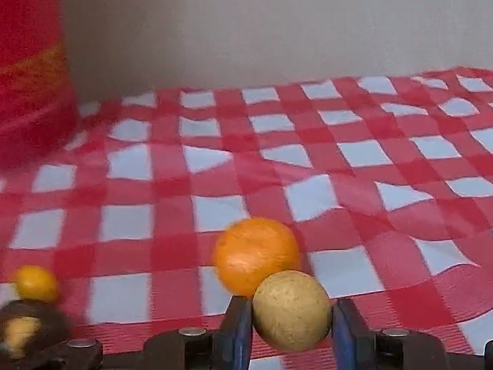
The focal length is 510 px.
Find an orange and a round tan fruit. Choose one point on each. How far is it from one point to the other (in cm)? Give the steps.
Orange: at (253, 251), depth ≈ 21.9 cm
Round tan fruit: at (291, 305), depth ≈ 13.2 cm
Gap in the image plane ≈ 1.7 cm
Depth gap = 21.9 − 13.2 = 8.7 cm
Total distance = √(gap in the image plane² + depth gap²) = √(1.7² + 8.7²) = 8.9 cm
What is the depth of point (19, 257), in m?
0.25
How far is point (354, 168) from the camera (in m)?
0.34
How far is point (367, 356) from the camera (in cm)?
10.2
